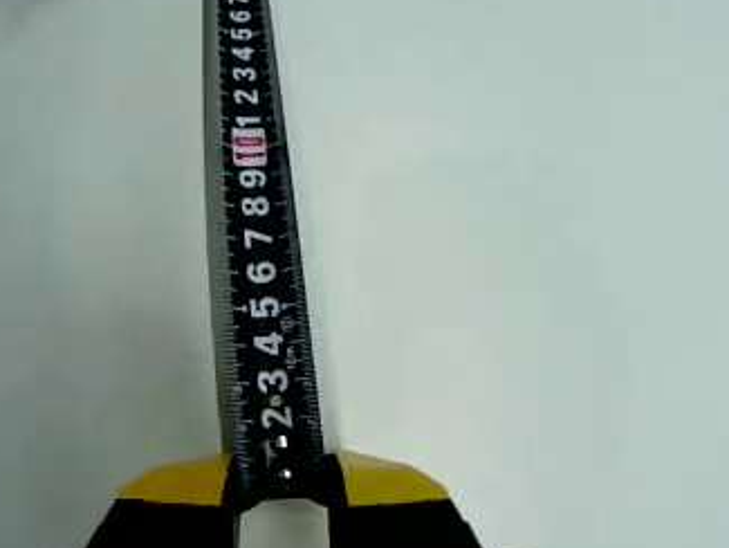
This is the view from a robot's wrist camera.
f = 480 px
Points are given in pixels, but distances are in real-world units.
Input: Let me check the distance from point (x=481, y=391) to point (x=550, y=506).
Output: About 0.050 m.
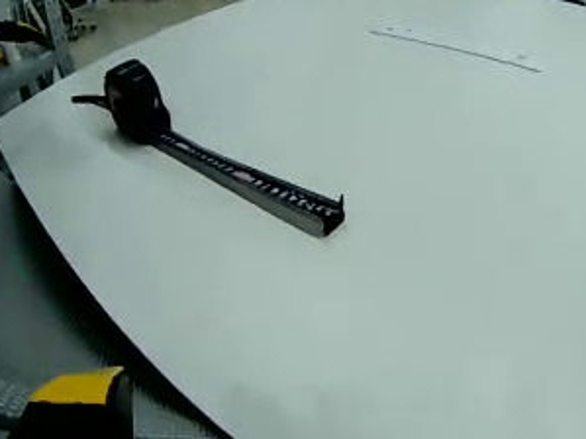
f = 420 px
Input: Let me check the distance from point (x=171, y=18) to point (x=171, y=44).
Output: About 3.589 m.
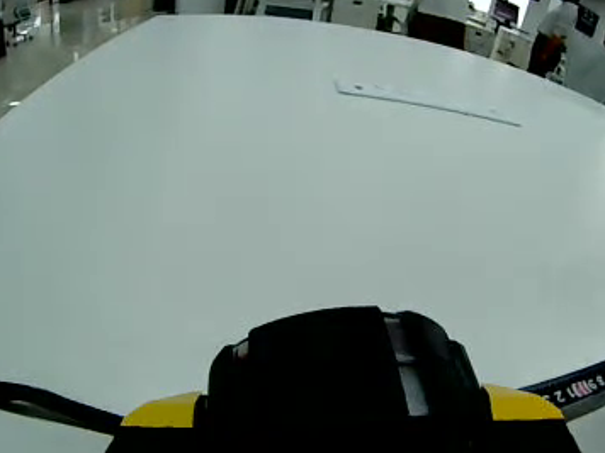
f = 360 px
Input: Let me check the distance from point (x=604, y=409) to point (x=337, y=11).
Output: About 3.326 m.
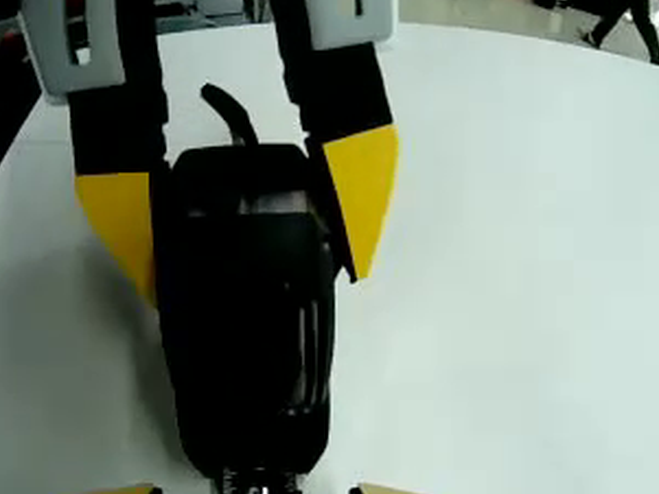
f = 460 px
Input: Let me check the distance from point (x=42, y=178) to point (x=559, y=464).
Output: About 0.310 m.
